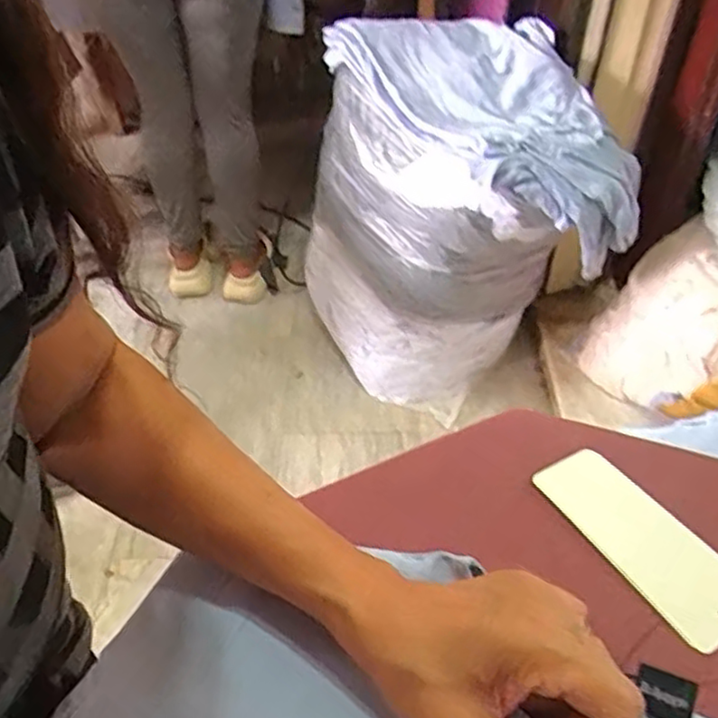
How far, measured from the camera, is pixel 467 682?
27.6 centimetres

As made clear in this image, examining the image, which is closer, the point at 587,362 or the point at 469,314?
the point at 469,314

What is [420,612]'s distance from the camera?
297mm

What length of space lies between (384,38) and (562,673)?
121.6 cm

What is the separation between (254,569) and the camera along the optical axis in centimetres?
33.5

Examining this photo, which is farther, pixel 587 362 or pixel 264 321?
pixel 264 321

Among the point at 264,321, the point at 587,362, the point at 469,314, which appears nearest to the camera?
the point at 469,314

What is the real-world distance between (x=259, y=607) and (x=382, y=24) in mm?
1190

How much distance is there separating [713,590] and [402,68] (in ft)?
3.653

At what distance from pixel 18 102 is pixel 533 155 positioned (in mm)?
1019

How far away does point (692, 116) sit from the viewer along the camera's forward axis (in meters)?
1.322

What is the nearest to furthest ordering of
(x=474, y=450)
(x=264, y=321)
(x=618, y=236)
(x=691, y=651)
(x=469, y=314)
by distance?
(x=691, y=651) < (x=474, y=450) < (x=618, y=236) < (x=469, y=314) < (x=264, y=321)

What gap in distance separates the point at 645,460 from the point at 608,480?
37 millimetres

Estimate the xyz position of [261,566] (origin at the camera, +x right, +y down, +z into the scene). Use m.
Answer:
(-0.047, 0.100, 0.328)

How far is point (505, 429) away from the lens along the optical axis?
0.435 m

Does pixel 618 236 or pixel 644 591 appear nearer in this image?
pixel 644 591

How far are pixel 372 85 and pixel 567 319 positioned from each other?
2.721 ft

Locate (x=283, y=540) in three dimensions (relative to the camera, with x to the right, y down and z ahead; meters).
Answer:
(-0.036, 0.087, 0.324)

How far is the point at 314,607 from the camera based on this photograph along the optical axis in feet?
1.026

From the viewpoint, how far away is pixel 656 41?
3.787 feet

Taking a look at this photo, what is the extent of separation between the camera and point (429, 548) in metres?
0.371

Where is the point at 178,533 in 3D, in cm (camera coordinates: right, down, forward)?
(-9.5, 9.2, 35.7)

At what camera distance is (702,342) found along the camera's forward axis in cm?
125.1
